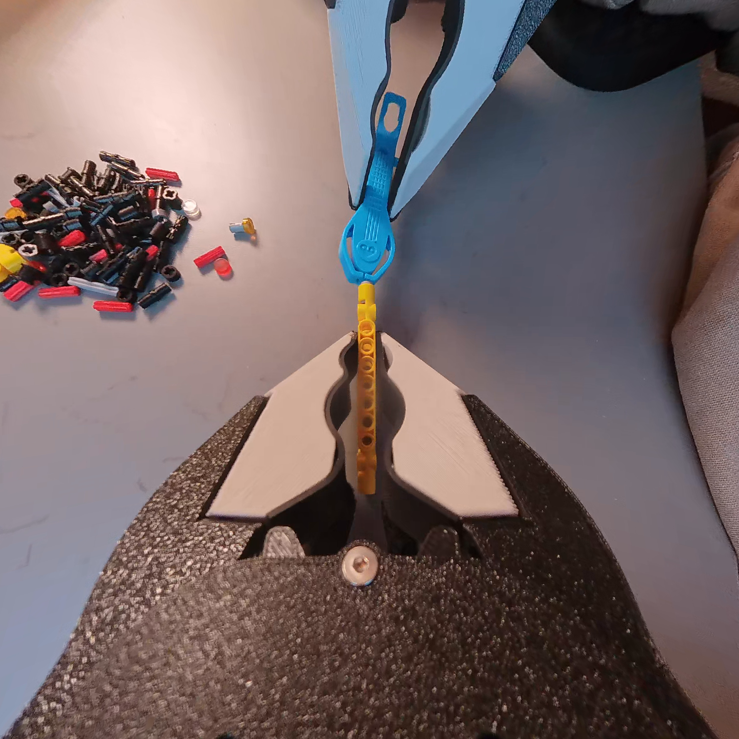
What's nearer the camera in this picture, the long yellow perforated beam @ (367, 400) or the grey table @ (160, 100)?

the long yellow perforated beam

What's farther from the viewpoint: pixel (267, 337) or pixel (703, 186)?

pixel (703, 186)

For this image, is the camera closer to pixel (496, 304) or not, when compared with pixel (407, 376)?

nope

Tell me the distance from the viewpoint to pixel (365, 583).

5.1 cm

Between pixel (668, 576) and pixel (479, 500), which is at greater depth?

pixel (668, 576)

